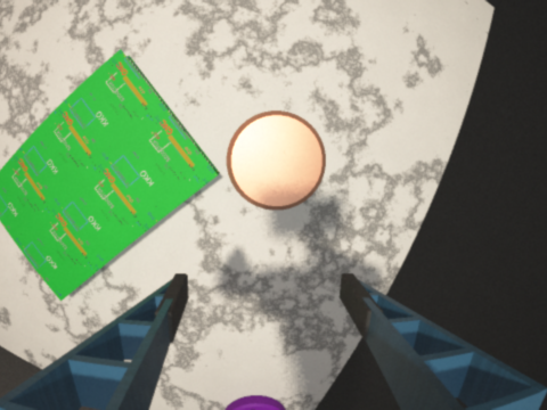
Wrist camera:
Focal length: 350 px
Can you tell how far the can at pixel column 276, row 160 is from the camera, in cm?
25.0 cm
how far away is the book at pixel column 97, row 175 from the camera in this shot
(in cm)
31.7 cm
What's the distance from my viewpoint to the point at column 238, row 117, in cm?
34.8 cm
Does the point at column 447, row 88 lie farther from the camera than the point at column 487, row 206? Answer yes or no.
no
Calculate the distance from the book at pixel column 97, row 175 to the point at column 176, row 123. (in cm)
9.7 cm
What's the as-the-crow-flies distance from the can at pixel column 276, row 160 to the point at column 487, row 206, in cm?
117.8 cm
Let me know the depth of the point at column 176, row 123. (in cm)
31.6 cm
